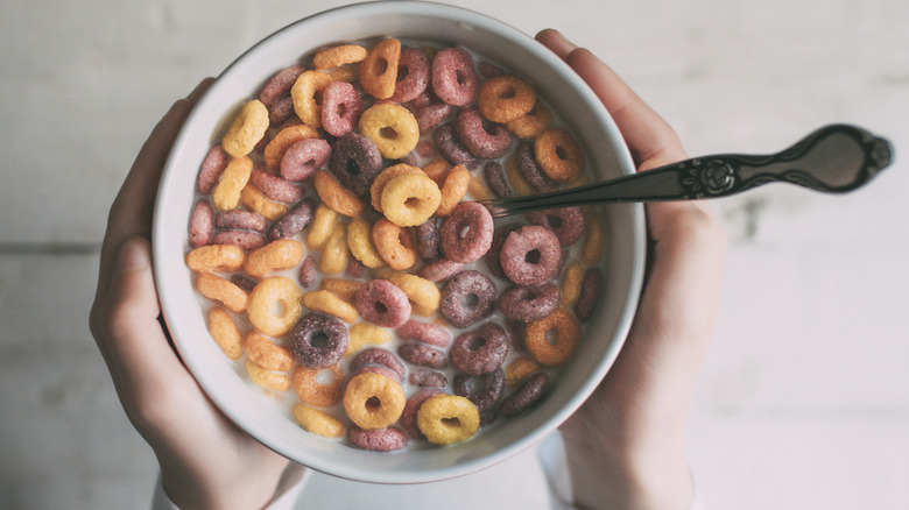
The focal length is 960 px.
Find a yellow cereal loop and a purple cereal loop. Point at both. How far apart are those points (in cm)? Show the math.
Yellow cereal loop: at (390, 129), depth: about 27.7 cm
Purple cereal loop: at (529, 302), depth: about 26.5 cm
Offset across the image: about 6.3 cm
Depth offset = 27.7 - 26.5 = 1.2 cm
Total distance = sqrt(offset across the image^2 + depth offset^2) = sqrt(6.3^2 + 1.2^2) = 6.4 cm
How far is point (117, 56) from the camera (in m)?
0.34
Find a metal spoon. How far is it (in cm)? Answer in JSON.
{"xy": [732, 174], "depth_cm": 23.1}
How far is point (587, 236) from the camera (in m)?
0.27
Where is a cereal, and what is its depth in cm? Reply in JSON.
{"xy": [448, 419], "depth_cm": 27.2}
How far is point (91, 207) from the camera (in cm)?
34.6
